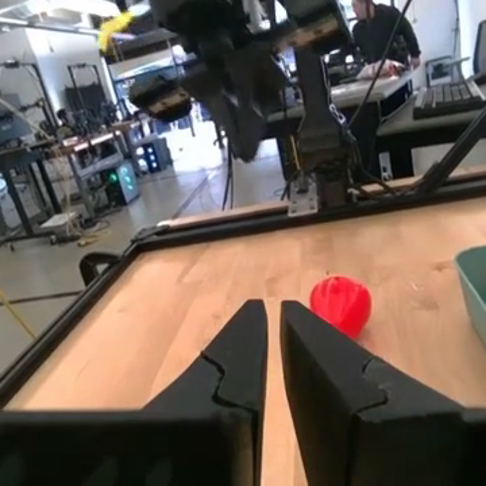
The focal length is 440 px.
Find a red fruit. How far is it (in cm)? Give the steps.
Location: (338, 294)
Endpoints: (317, 284), (367, 318)
Apparent size = sqrt((367 - 317)**2 + (318 - 284)**2) = 60 px
Physical size ~ 5.7 cm
Depth = focal length * physical size / apparent size = 440 * 5.7 / 60 = 41.8 cm
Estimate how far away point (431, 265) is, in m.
0.52
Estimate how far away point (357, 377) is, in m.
0.07
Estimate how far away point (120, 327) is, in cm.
56.3
